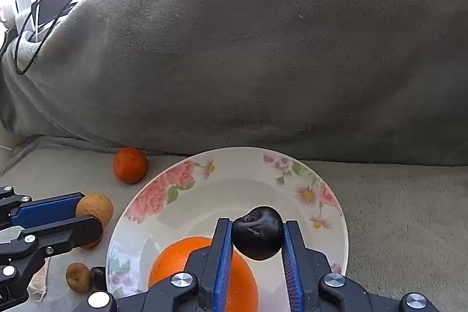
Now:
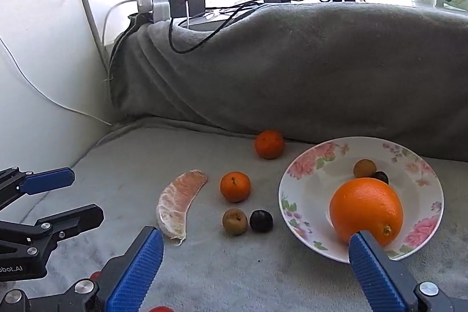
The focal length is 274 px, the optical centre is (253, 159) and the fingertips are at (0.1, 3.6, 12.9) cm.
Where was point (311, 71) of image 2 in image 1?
[145, 66]
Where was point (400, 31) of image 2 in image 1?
out of view
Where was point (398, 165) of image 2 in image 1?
[285, 191]
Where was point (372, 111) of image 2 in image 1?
[249, 107]
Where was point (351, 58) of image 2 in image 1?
[193, 36]
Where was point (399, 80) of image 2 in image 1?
[277, 55]
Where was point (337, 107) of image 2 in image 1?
[198, 108]
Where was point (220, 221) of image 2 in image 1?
[66, 278]
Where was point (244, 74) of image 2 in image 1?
[81, 84]
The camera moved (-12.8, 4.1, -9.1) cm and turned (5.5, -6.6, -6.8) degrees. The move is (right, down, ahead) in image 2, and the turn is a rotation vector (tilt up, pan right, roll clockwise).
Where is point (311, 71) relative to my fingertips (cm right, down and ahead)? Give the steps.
Same point in image 1: (145, 66)
Lens distortion: too large to triangulate
Depth by eye ≈ 31.5 cm
Right of the camera ≈ 7.0 cm
Down from the camera ≈ -10.7 cm
From the fingertips = (right, down, depth) - fingertips = (7.0, -10.7, 31.5) - (0.1, 3.6, 12.9) = (6.9, -14.3, 18.6) cm
Between the fingers? no
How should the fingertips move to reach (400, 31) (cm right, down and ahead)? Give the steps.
Same point in image 1: out of view, so can't triangulate
Depth by eye ≈ 24.6 cm
Right of the camera ≈ 16.2 cm
Down from the camera ≈ -14.1 cm
From the fingertips = (right, down, depth) - fingertips = (16.2, -14.1, 24.6) - (0.1, 3.6, 12.9) = (16.1, -17.7, 11.7) cm
Between the fingers? no
